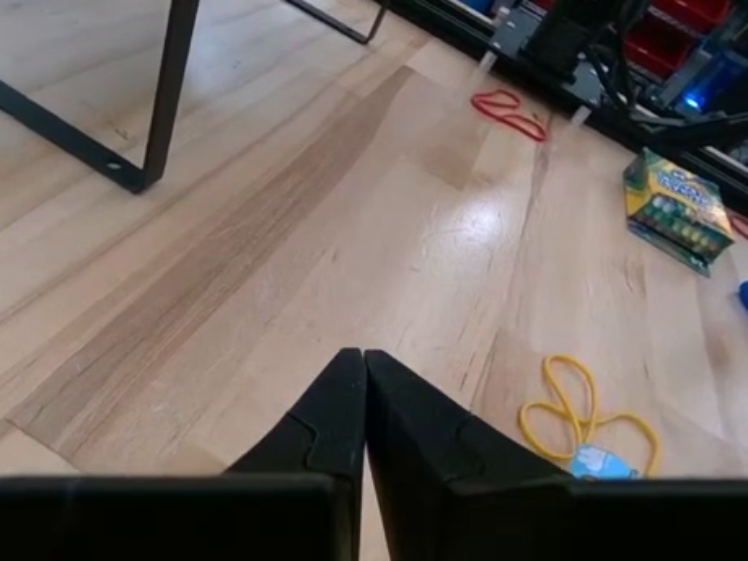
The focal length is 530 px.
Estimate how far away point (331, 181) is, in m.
0.296
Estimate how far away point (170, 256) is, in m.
0.217
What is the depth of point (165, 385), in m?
0.178
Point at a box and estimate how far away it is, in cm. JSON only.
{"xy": [673, 201], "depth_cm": 40.5}
